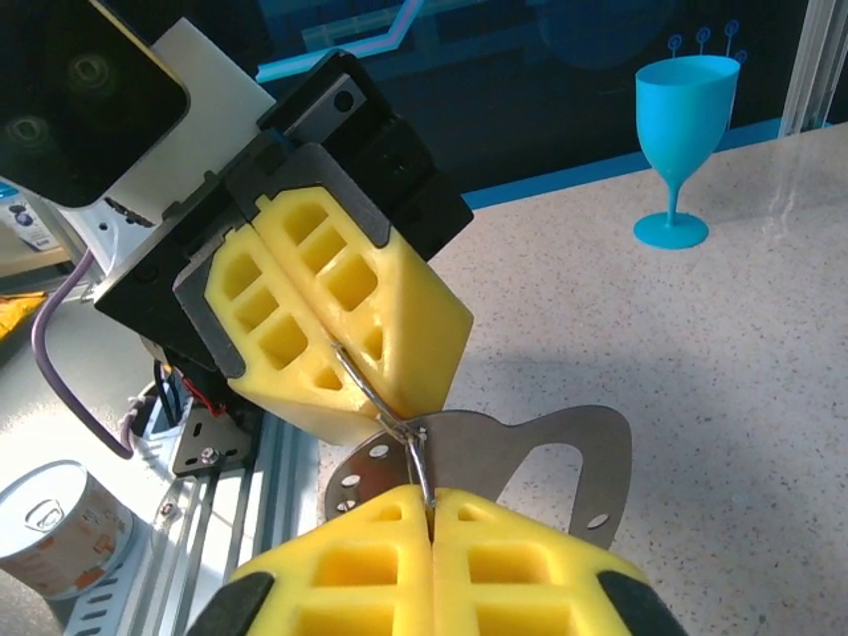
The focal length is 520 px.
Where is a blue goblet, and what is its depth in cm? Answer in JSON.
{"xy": [684, 93], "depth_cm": 43.5}
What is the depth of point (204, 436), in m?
0.451
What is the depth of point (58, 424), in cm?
52.0
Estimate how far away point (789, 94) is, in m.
0.713
